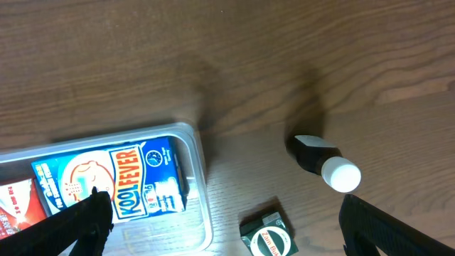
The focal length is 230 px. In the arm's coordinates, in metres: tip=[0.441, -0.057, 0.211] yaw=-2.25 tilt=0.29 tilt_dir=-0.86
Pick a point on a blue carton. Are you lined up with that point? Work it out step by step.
Blue carton: pixel (130, 169)
Where the gripper would land: (217, 129)
Gap right in the image ≈ -0.109 m
Gap up in the image ≈ -0.046 m
Image right, in the arm's axes = (cos(yaw), sin(yaw)) = (cos(-2.25), sin(-2.25)) = (-0.628, -0.778)
Image up, in the arm's axes = (-sin(yaw), cos(yaw)) = (0.778, -0.628)
Move = gap right × image right + gap up × image up = -0.109 × (-0.628, -0.778) + (-0.046) × (0.778, -0.628) = (0.033, 0.114) m
New position = tip + move = (0.441, -0.057) + (0.033, 0.114) = (0.474, 0.057) m
Distance to move = √(0.033² + 0.114²) = 0.119 m
Lined up (within 0.02 m)? 0.119 ≥ 0.02, so no
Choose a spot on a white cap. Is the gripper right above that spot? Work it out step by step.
White cap: pixel (340, 173)
Where the gripper would land: (217, 129)
Gap right in the image ≈ 0.111 m
Gap up in the image ≈ -0.024 m
Image right, in the arm's axes = (cos(yaw), sin(yaw)) = (cos(-2.25), sin(-2.25)) = (-0.628, -0.778)
Image up, in the arm's axes = (-sin(yaw), cos(yaw)) = (0.778, -0.628)
Move = gap right × image right + gap up × image up = 0.111 × (-0.628, -0.778) + (-0.024) × (0.778, -0.628) = (-0.088, -0.071) m
New position = tip + move = (0.441, -0.057) + (-0.088, -0.071) = (0.353, -0.128) m
Distance to move = √((-0.088)² + (-0.071)²) = 0.113 m
Lined up (within 0.02 m)? 0.113 ≥ 0.02, so no
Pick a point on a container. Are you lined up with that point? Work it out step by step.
Container: pixel (173, 234)
Where the gripper would land: (217, 129)
Gap right in the image ≈ -0.067 m
Gap up in the image ≈ -0.159 m
Image right, in the arm's axes = (cos(yaw), sin(yaw)) = (cos(-2.25), sin(-2.25)) = (-0.628, -0.778)
Image up, in the arm's axes = (-sin(yaw), cos(yaw)) = (0.778, -0.628)
Move = gap right × image right + gap up × image up = -0.067 × (-0.628, -0.778) + (-0.159) × (0.778, -0.628) = (-0.082, 0.152) m
New position = tip + move = (0.441, -0.057) + (-0.082, 0.152) = (0.359, 0.095) m
Distance to move = √((-0.082)² + 0.152²) = 0.173 m
Lined up (within 0.02 m)? 0.173 ≥ 0.02, so no
